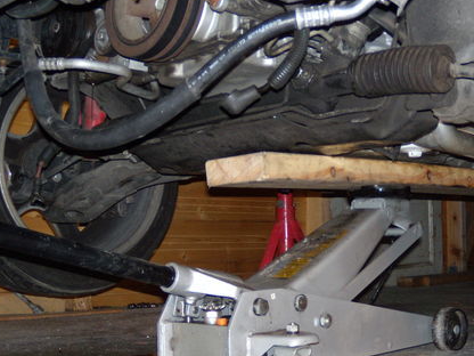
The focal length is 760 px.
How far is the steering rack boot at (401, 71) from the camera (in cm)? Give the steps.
Endpoints: (347, 73), (451, 68)
Physical size ≈ 13.6 cm
Apparent size = √((451 − 347)² + (73 − 68)²) = 104 px
Distance = focal length × physical size ÷ apparent size = 760 × 13.6 ÷ 104 = 99.4 cm
